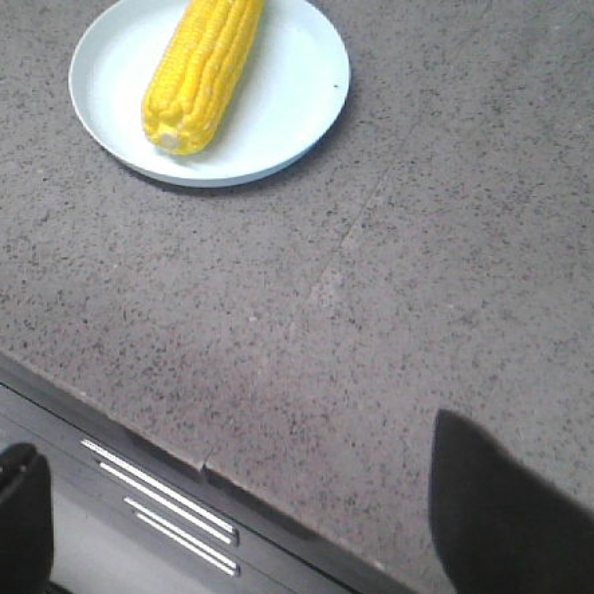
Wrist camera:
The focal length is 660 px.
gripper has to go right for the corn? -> no
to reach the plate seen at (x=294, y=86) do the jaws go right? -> yes
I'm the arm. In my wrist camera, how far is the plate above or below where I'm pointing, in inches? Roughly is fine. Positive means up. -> 2
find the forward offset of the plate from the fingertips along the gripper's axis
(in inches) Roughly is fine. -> 15
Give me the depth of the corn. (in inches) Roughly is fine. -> 15
